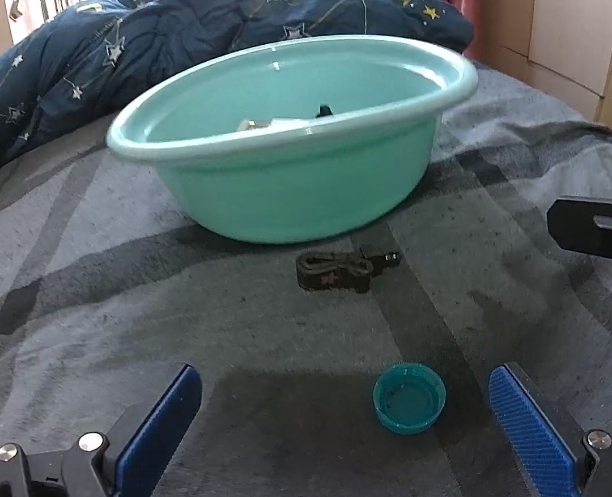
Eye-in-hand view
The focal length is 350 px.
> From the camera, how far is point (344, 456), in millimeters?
123 millimeters
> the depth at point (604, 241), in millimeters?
78 millimeters
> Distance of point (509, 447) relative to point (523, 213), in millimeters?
168 millimeters
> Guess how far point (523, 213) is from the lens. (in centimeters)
21.4 centimeters
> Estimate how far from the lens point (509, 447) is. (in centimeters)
10.9 centimeters
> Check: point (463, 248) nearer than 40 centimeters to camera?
Yes
